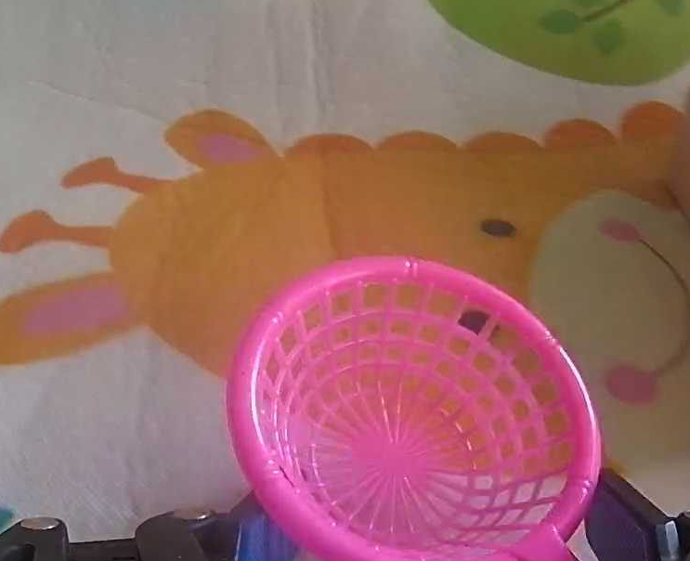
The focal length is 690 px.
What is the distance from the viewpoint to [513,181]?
30.3 cm

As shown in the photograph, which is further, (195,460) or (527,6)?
(527,6)

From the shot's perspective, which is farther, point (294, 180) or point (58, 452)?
point (294, 180)

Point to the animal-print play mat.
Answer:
[219, 91]

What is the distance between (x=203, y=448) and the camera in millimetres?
185

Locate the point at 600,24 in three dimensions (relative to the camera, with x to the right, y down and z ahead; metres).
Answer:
(0.129, -0.136, 0.328)

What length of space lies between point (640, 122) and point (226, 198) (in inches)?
8.29

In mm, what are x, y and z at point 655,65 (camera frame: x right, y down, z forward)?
(159, -115, 327)

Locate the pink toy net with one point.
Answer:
(414, 436)

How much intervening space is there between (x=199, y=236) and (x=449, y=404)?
0.15m

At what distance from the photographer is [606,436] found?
7.46 inches

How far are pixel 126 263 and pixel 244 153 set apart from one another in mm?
92

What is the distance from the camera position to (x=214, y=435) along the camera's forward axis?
18.8 cm

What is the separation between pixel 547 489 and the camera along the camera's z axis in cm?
12.5

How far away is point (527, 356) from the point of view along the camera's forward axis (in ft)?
0.45

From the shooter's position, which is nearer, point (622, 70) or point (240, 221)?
point (240, 221)

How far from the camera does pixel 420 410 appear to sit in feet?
0.45

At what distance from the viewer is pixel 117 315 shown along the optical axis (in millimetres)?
226

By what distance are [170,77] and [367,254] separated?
173 mm
